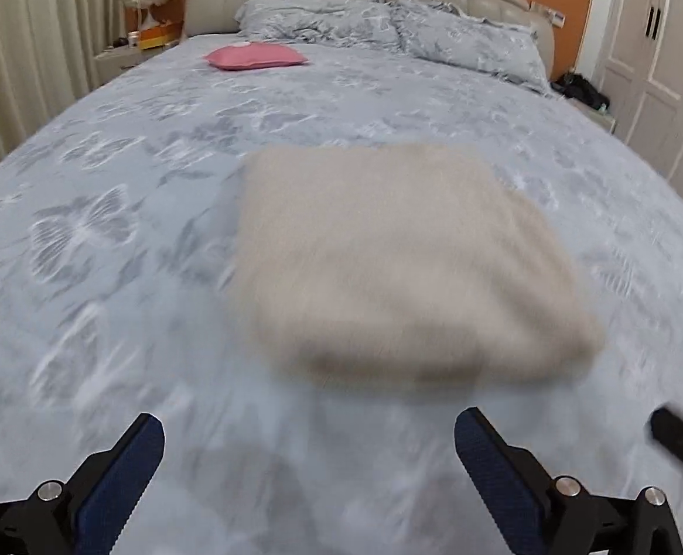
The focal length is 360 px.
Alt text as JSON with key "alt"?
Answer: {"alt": "A folded beige cloth item on a bed, with gripper fingers in the foreground"}
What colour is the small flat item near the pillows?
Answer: Pink
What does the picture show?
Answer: A gripper faces a bed with butterfly-patterned bedding, on which lie a folded beige fabric item and a small pink item near the pillows.
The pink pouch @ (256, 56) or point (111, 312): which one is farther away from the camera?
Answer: pink pouch @ (256, 56)
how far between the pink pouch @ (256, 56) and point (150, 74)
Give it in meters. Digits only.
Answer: 0.274
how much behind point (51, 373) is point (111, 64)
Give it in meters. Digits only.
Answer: 1.130
